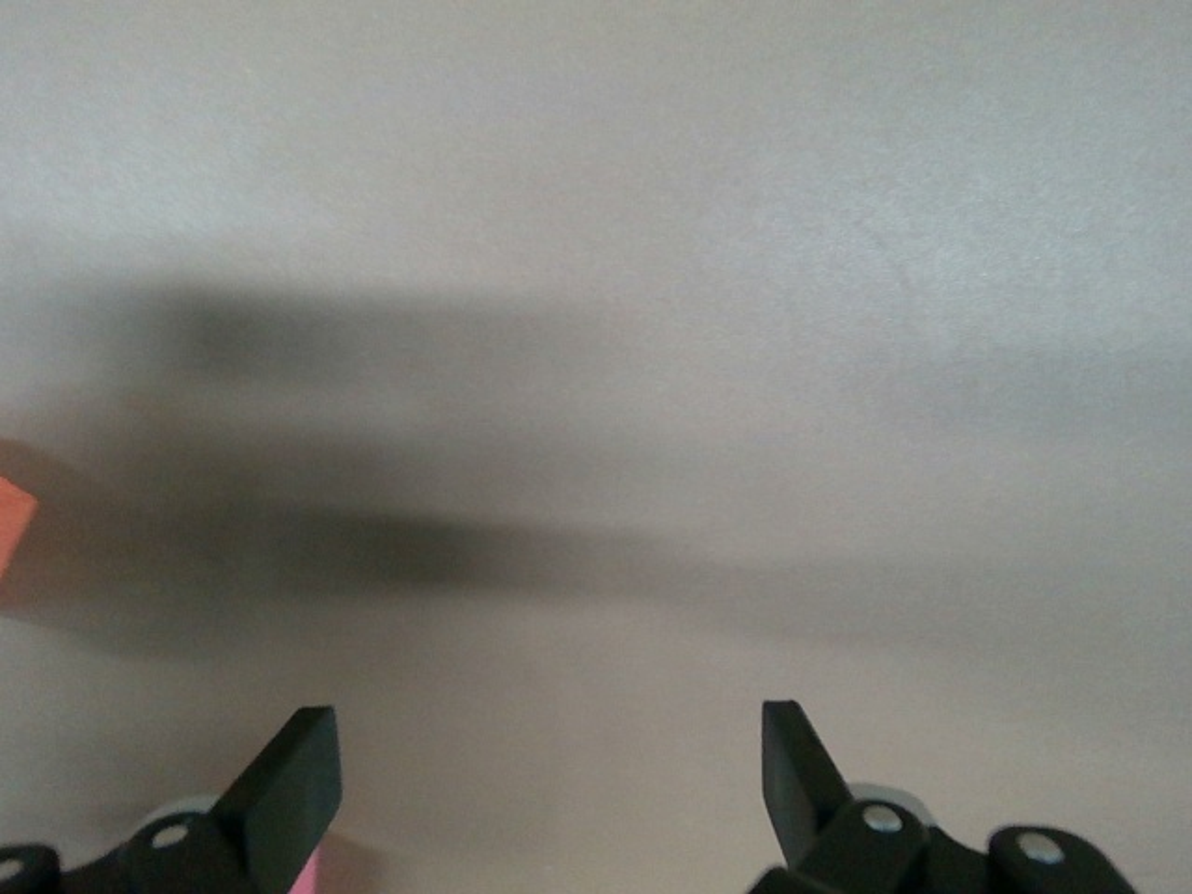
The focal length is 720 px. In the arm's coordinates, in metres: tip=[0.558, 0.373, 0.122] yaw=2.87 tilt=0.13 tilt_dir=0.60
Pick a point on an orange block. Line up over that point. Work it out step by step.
Orange block: pixel (19, 503)
Spot straight below the gripper: (595, 535)
Offset right in the image ~ -0.232 m
Offset up in the image ~ 0.015 m
Image right, in the arm's axes = (cos(yaw), sin(yaw)) = (cos(2.87), sin(2.87)) = (-0.963, 0.268)
Image up, in the arm's axes = (-sin(yaw), cos(yaw)) = (-0.268, -0.963)
Move = offset right * image right + offset up * image up = -0.232 * (-0.963, 0.268) + 0.015 * (-0.268, -0.963) = (0.219, -0.077) m
Target = tip + move = (0.558, 0.373) + (0.219, -0.077) = (0.777, 0.296) m
Length of the move = sqrt(0.219**2 + (-0.077)**2) = 0.232 m
Lined up before moving (within 0.02 m)? 0.232 >= 0.02, so no
